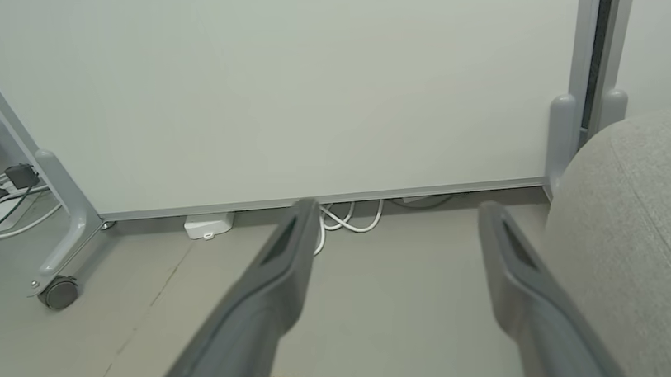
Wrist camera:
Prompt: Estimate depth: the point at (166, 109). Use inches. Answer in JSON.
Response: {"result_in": 29.2}

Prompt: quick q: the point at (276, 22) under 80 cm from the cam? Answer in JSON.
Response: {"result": true}

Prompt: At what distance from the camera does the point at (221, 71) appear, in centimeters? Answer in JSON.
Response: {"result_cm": 68.1}

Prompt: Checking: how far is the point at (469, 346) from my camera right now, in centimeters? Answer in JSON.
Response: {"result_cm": 56.1}

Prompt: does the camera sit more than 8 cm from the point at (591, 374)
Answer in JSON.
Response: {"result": false}

